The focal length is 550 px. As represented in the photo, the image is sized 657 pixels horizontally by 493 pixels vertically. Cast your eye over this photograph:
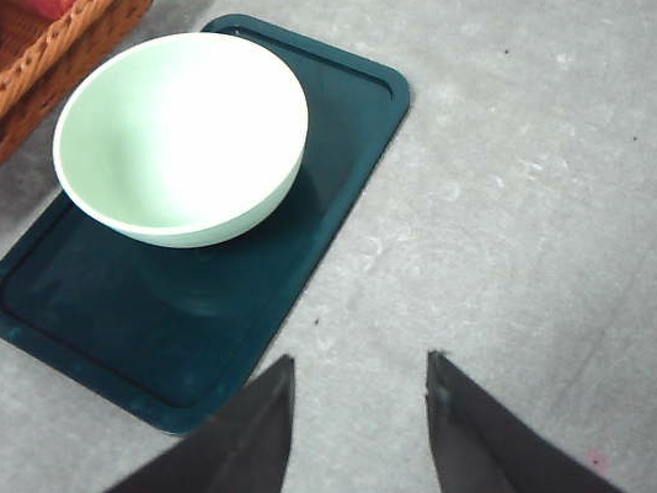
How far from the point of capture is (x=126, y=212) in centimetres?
31.7

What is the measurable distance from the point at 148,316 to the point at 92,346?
3.2 centimetres

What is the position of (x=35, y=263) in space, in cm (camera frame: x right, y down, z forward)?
(-17.1, 1.0, 33.7)

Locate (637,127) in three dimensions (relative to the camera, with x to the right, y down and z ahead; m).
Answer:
(0.204, -0.079, 0.358)

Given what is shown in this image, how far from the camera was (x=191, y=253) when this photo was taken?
335mm

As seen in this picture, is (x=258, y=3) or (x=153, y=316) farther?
(x=258, y=3)

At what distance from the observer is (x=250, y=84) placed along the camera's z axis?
33.7 centimetres

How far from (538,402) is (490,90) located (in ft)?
0.692

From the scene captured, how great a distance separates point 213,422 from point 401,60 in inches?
13.77

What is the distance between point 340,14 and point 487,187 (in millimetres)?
182

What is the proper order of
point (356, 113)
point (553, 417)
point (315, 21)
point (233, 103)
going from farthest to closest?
point (315, 21) > point (356, 113) > point (233, 103) > point (553, 417)

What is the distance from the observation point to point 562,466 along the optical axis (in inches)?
3.04

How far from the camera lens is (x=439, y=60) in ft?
1.291

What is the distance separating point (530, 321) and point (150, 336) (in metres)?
0.210

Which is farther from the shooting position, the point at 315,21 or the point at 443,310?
the point at 315,21

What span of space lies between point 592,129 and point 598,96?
30 mm

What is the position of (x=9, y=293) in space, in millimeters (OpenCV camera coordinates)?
(-181, 27, 329)

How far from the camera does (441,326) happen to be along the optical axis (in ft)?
1.010

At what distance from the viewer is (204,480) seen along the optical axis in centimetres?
7.7

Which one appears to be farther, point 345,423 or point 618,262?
point 618,262

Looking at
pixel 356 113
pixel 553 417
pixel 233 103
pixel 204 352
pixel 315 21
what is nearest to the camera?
pixel 553 417

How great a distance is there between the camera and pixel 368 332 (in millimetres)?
309

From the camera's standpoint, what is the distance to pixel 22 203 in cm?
36.0
